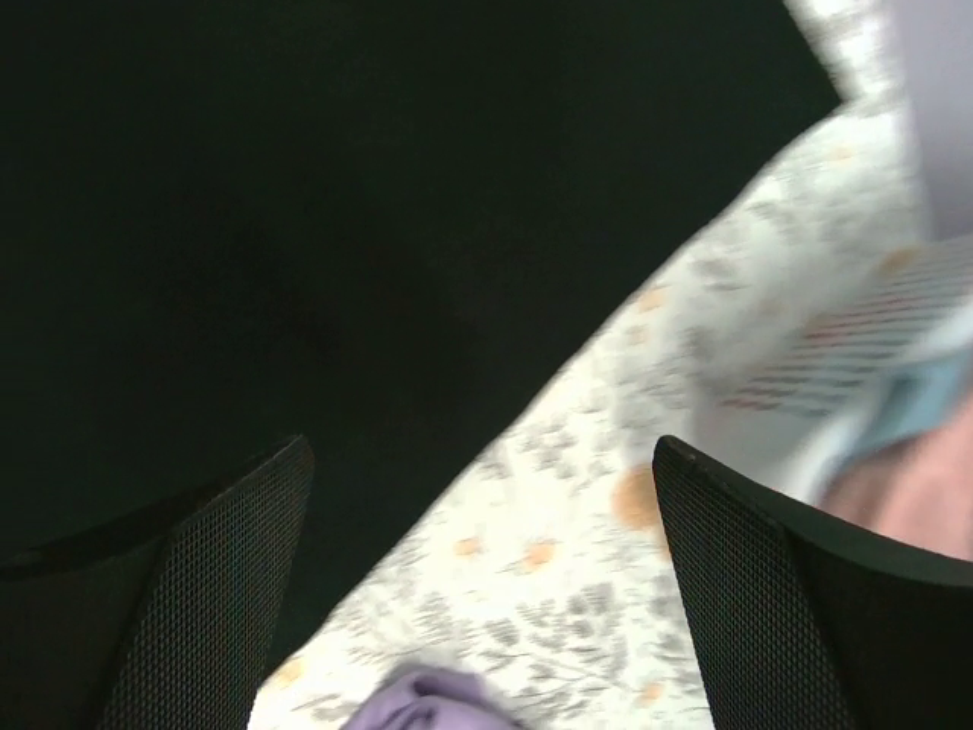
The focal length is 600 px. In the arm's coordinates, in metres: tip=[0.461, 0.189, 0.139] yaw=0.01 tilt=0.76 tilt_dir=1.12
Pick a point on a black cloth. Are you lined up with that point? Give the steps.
Black cloth: at (342, 224)
Spot straight below the gripper: (379, 365)
Gap right in the image ≈ -0.013 m
Gap up in the image ≈ 0.058 m
Image right, in the arm's axes = (cos(yaw), sin(yaw)) = (cos(0.01), sin(0.01)) = (1.000, 0.010)
Image up, in the arm's axes = (-sin(yaw), cos(yaw)) = (-0.010, 1.000)
Move = gap right × image right + gap up × image up = -0.013 × (1.000, 0.010) + 0.058 × (-0.010, 1.000) = (-0.014, 0.058) m
New position = tip + move = (0.461, 0.189) + (-0.014, 0.058) = (0.447, 0.247) m
Distance to move = √((-0.014)² + 0.058²) = 0.060 m
Lined up (within 0.02 m)? 0.060 ≥ 0.02, so no
